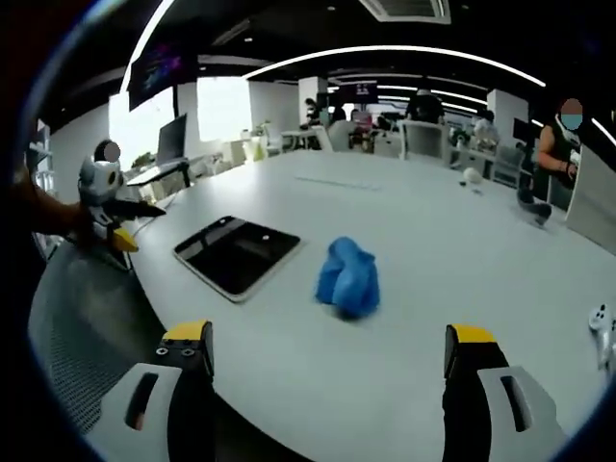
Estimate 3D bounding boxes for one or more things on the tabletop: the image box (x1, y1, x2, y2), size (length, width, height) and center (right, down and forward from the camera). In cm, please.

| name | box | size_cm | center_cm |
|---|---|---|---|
| blue cloth | [316, 237, 380, 317] | [11.1, 7.3, 3.4] | [4.9, 5.8, 24.8] |

